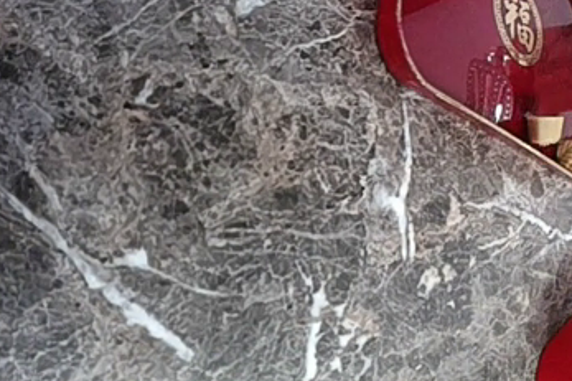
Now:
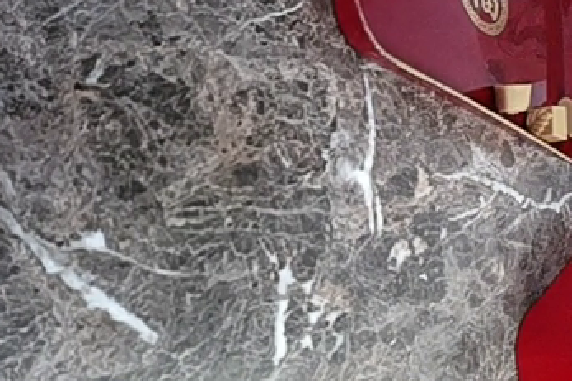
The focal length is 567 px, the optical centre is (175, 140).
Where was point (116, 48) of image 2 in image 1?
[165, 69]
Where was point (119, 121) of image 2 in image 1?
[166, 141]
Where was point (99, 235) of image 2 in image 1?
[142, 252]
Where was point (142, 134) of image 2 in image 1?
[188, 155]
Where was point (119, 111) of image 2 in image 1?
[166, 131]
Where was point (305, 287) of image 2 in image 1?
[338, 311]
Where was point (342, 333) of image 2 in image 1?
[370, 357]
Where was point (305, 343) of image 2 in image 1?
[335, 366]
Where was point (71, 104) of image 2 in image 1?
[120, 123]
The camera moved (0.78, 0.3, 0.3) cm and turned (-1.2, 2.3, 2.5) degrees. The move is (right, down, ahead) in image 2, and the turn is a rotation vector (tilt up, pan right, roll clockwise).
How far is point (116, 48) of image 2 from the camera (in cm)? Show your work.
In image 1: (165, 69)
Lens distortion: small
With the camera's turn undone = (165, 69) rotated by (1.2, -2.3, -2.5) degrees = (139, 58)
Parallax in x = 139 − 116 = 23 px
Pixels from centre = 139 − 175 = -36 px
Depth = (focal length × move right − pixels from centre × move ahead) / parallax = (567 × 0.78 − (-36) × 0.3) / 23 = (442.26 − (-10.8)) / 23 = 453.06 / 23 = 19.7 cm
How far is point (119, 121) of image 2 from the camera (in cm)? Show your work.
In image 1: (166, 141)
Lens distortion: small
With the camera's turn undone = (166, 141) rotated by (1.2, -2.3, -2.5) degrees = (143, 130)
Parallax in x = 143 − 119 = 24 px
Pixels from centre = 143 − 175 = -32 px
Depth = (focal length × move right − pixels from centre × move ahead) / parallax = (567 × 0.78 − (-32) × 0.3) / 24 = (442.26 − (-9.6)) / 24 = 451.86 / 24 = 18.8 cm
